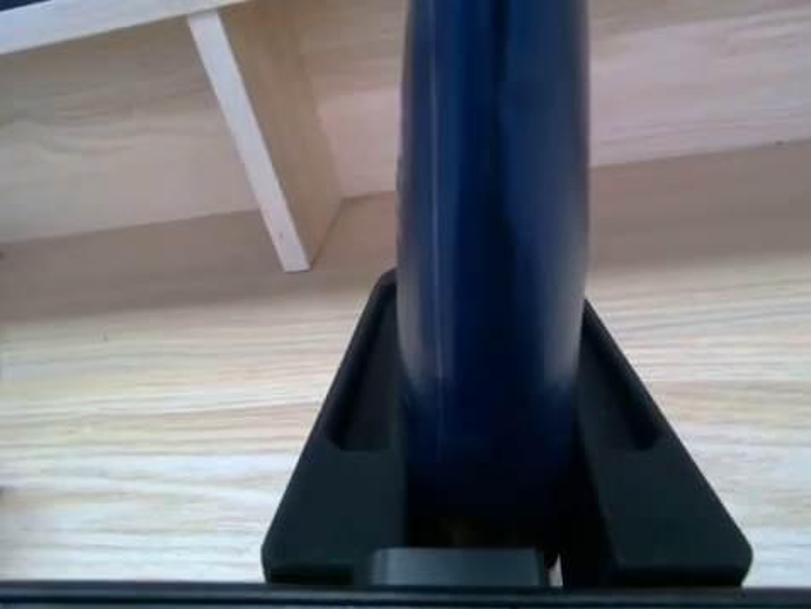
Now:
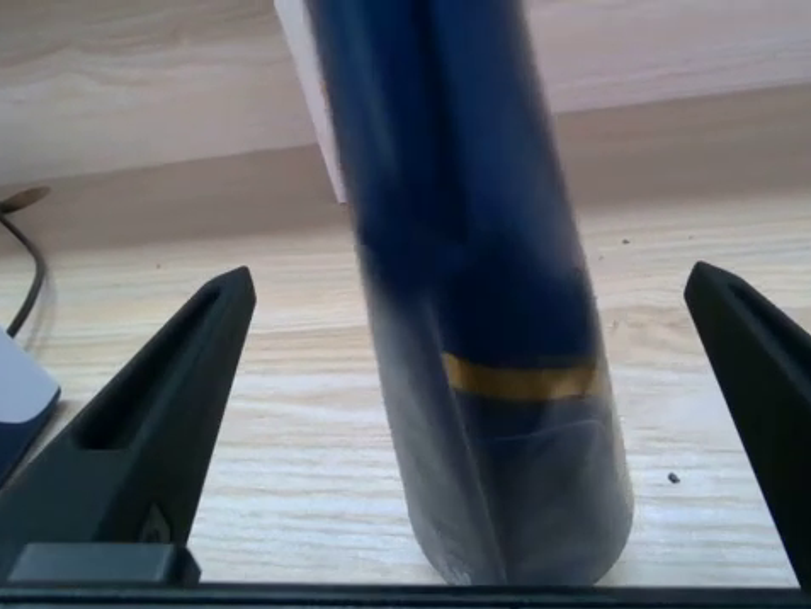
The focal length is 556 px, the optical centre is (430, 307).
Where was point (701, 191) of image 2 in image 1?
[621, 262]
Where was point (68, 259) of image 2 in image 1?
[15, 330]
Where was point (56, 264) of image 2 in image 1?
[3, 336]
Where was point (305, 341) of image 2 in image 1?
[241, 419]
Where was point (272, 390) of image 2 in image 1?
[208, 472]
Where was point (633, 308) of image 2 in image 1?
hidden
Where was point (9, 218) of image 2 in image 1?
out of view
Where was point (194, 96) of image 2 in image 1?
[147, 164]
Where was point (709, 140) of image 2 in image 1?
[632, 209]
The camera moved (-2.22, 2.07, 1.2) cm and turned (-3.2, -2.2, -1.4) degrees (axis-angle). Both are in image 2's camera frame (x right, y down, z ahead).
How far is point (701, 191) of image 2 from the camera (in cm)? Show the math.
In image 1: (621, 262)
Lens distortion: small
With the camera's turn undone = (621, 262) rotated by (3.2, 2.2, 1.4) degrees = (648, 235)
Shift in x = 648 - 701 = -53 px
Pixels from centre = 648 - 430 = 218 px
Depth = (focal length × move right - pixels from centre × move ahead) / shift = (556 × (-2.22) - 218 × 1.2) / (-53) = (-1234.32 - 261.6) / (-53) = -1495.92 / (-53) = 28.2 cm
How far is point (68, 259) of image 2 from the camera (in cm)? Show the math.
In image 1: (15, 330)
Lens distortion: small
With the camera's turn undone = (15, 330) rotated by (3.2, 2.2, 1.4) degrees = (47, 289)
Shift in y = 289 - 259 = 30 px
Pixels from centre = 289 - 307 = -18 px
Depth = (focal length × move down - pixels from centre × move ahead) / shift = (556 × 2.07 - (-18) × 1.2) / 30 = (1150.92 - (-21.6)) / 30 = 1172.52 / 30 = 39.1 cm
